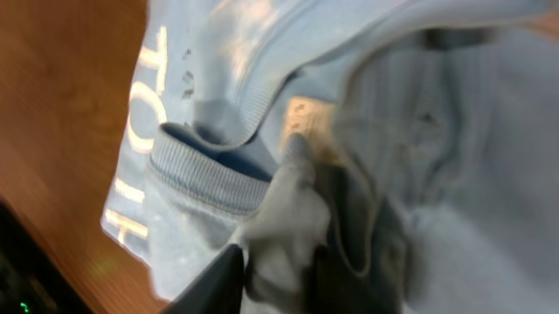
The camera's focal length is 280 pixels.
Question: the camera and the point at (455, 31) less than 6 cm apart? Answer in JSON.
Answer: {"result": false}

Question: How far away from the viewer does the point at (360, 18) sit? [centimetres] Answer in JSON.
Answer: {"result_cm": 10.8}

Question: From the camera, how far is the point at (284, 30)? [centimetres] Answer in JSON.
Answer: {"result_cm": 11.7}

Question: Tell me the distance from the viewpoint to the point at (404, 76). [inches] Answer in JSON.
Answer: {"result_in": 4.4}

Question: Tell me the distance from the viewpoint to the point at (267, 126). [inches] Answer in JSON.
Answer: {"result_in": 5.2}

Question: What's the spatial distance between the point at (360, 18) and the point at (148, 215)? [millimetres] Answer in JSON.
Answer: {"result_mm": 146}

